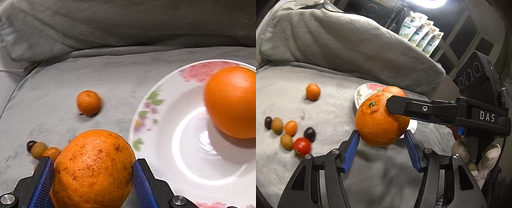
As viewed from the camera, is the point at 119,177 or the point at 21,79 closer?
the point at 119,177

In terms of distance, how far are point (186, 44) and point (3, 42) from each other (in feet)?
1.334

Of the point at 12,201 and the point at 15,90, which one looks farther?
the point at 15,90

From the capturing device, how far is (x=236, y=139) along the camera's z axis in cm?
17.8

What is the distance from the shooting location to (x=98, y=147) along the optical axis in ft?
0.380

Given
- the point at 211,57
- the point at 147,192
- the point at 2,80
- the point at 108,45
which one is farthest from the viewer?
the point at 2,80

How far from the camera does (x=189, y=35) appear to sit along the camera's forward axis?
0.904 ft

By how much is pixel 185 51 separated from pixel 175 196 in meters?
0.251

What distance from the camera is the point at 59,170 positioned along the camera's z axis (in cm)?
11.1

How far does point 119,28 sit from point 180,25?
100 millimetres

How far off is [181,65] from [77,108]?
181 millimetres

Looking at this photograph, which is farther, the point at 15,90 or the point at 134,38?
the point at 15,90

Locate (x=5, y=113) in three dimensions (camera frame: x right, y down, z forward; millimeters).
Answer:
(-303, 23, 416)

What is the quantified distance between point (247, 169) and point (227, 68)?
96 millimetres

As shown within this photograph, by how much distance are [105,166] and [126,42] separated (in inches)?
10.81

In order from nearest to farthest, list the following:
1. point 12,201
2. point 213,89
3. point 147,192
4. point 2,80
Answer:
point 12,201 < point 147,192 < point 213,89 < point 2,80

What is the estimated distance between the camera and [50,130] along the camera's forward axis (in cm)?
31.1

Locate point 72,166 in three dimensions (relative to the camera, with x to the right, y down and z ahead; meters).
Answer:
(-0.033, 0.038, 0.108)

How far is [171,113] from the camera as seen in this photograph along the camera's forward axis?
8.70 inches

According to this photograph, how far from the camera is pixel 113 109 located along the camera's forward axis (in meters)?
0.279

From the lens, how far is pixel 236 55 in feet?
0.790

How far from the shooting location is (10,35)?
0.385 metres

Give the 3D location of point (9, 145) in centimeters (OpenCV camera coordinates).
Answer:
(-23.8, 8.5, 33.5)
